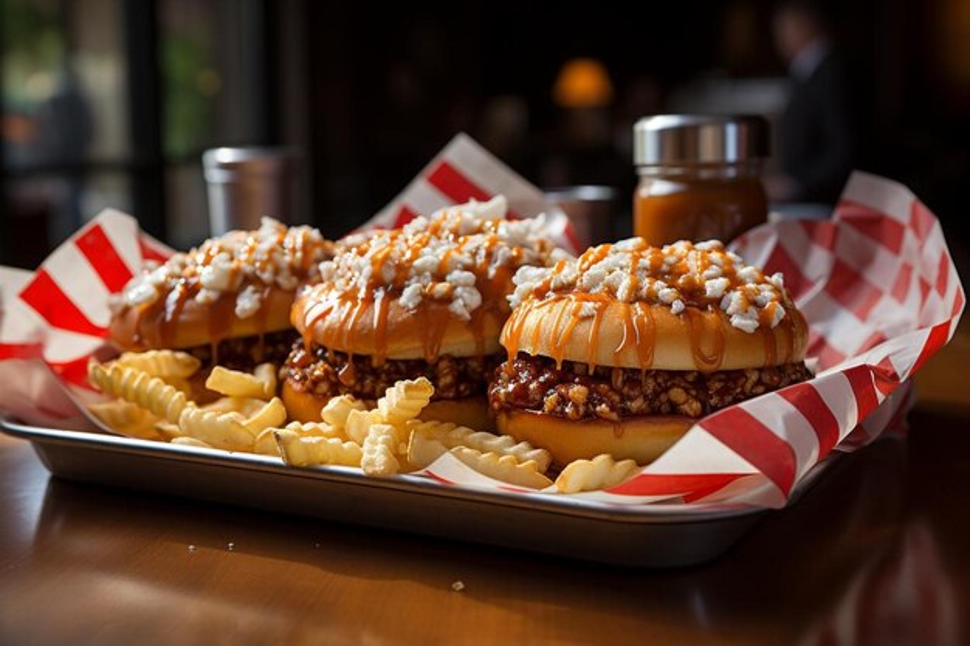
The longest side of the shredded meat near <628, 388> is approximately ninety-nine millimetres.
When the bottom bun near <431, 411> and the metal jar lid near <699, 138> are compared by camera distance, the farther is the metal jar lid.
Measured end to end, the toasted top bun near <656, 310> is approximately eighty-eight millimetres.
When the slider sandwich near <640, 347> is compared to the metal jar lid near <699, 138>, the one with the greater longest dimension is the slider sandwich.
